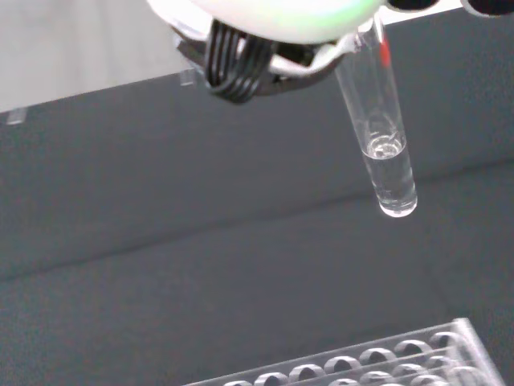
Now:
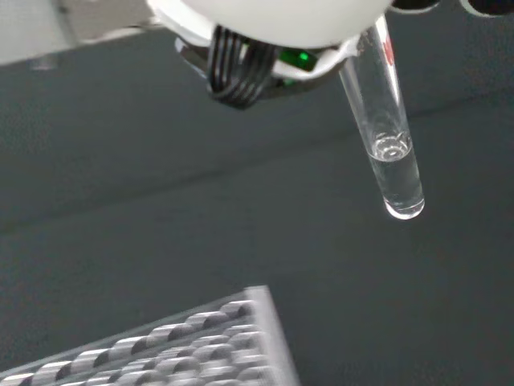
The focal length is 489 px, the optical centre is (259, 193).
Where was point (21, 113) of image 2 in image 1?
[184, 126]
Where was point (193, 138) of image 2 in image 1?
[350, 156]
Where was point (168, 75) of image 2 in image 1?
[320, 93]
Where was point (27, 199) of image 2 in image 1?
[195, 207]
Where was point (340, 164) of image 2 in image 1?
out of view
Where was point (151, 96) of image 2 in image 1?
[305, 113]
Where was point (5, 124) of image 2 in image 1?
[170, 135]
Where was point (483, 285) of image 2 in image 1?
out of view
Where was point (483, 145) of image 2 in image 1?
out of view
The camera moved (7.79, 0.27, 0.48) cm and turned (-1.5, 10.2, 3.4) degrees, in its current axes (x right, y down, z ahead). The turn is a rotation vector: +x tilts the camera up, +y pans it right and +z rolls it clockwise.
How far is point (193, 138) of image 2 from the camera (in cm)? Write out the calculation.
In image 1: (350, 156)
Lens distortion: small
Corrected for the turn = (350, 156) rotated by (1.5, -10.2, -3.4) degrees = (259, 141)
Parallax in x = 259 − 193 = 66 px
Pixels from centre = 259 − 259 = 0 px
Depth = (focal length × move right − pixels from centre × move ahead) ÷ parallax = (489 × 7.79 − 0 × 0.48) ÷ 66 = (3809.31 − 0) ÷ 66 = 3809.31 ÷ 66 = 57.7 cm
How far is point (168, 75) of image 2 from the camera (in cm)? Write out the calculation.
In image 1: (320, 93)
Lens distortion: small
Corrected for the turn = (320, 93) rotated by (1.5, -10.2, -3.4) degrees = (226, 79)
Parallax in x = 226 − 168 = 58 px
Pixels from centre = 226 − 259 = -33 px
Depth = (focal length × move right − pixels from centre × move ahead) ÷ parallax = (489 × 7.79 − (-33) × 0.48) ÷ 58 = (3809.31 − (-15.84)) ÷ 58 = 3825.15 ÷ 58 = 66.0 cm
